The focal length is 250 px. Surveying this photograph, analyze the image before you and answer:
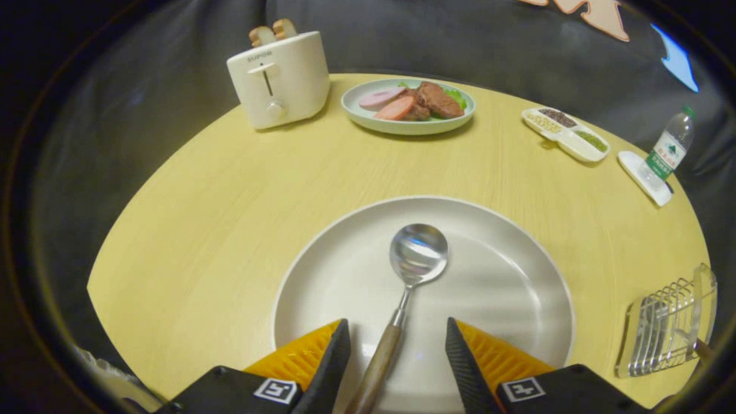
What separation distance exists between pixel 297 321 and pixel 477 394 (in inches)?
4.98

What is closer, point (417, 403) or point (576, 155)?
point (417, 403)

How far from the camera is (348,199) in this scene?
0.823 ft

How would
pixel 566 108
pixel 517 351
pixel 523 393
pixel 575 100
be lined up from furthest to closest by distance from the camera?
pixel 566 108 > pixel 575 100 > pixel 517 351 > pixel 523 393

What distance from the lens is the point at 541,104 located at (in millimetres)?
484

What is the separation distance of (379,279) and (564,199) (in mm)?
240

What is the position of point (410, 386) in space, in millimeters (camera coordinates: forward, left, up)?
(118, -23, -134)

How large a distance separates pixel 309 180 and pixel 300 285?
0.503ft

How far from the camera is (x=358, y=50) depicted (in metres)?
0.597

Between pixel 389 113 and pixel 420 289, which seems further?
pixel 389 113

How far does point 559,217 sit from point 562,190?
56 millimetres

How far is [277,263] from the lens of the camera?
8.14 inches

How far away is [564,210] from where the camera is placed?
0.700 feet

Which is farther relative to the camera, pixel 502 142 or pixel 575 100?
pixel 575 100

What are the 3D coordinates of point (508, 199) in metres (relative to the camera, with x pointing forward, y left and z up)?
(0.232, -0.148, 0.013)

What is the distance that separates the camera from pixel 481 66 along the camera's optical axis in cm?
49.5

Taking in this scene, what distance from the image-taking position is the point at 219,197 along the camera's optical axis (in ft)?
0.927

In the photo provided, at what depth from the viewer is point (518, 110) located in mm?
393

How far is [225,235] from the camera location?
0.777 ft

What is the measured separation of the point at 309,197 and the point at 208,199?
0.158 metres

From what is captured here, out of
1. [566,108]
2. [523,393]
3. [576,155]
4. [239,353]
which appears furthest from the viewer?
[566,108]

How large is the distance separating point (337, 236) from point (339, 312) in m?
0.064

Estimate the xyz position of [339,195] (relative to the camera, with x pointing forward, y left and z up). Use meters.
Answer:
(0.256, 0.030, 0.014)
